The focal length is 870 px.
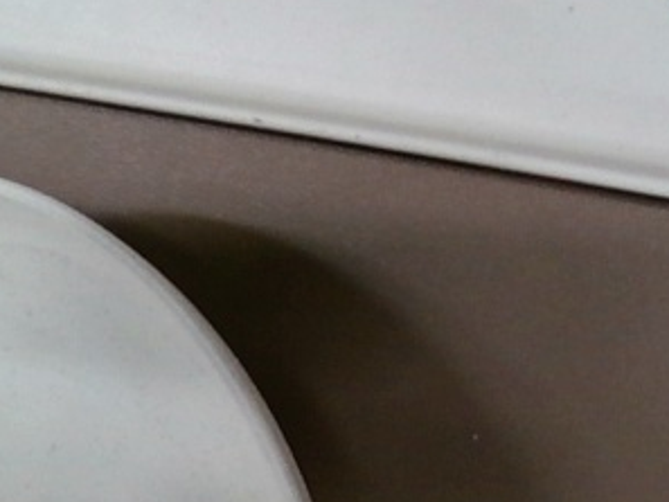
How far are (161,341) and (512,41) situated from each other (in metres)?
0.099

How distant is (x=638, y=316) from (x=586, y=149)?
36 millimetres

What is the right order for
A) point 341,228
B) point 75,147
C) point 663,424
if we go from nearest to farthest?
1. point 663,424
2. point 341,228
3. point 75,147

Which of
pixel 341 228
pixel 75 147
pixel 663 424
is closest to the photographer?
pixel 663 424

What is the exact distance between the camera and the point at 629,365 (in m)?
0.176

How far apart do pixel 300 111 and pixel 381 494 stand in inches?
3.47

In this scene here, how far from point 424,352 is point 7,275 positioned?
99 mm

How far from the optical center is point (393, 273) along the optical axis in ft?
0.637

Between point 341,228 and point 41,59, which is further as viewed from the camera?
point 41,59

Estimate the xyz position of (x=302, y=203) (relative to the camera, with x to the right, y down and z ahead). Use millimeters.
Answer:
(-7, -10, 202)

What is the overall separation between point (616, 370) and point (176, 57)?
4.79 inches

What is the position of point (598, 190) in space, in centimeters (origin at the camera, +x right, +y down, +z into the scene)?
(5.4, -1.2, 17.8)

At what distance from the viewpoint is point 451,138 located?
18.5 centimetres

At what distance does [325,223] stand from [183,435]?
5.8 cm

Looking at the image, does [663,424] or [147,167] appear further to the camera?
[147,167]

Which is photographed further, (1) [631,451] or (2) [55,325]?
(2) [55,325]

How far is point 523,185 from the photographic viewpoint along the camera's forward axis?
184 millimetres

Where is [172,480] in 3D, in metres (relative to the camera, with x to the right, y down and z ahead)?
(-0.037, 0.053, 0.199)

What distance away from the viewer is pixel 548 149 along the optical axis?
0.179 m

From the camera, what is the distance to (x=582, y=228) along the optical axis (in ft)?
0.589

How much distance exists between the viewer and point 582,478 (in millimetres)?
179

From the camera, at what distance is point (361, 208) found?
0.197 m

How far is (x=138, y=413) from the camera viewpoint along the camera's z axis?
0.666ft
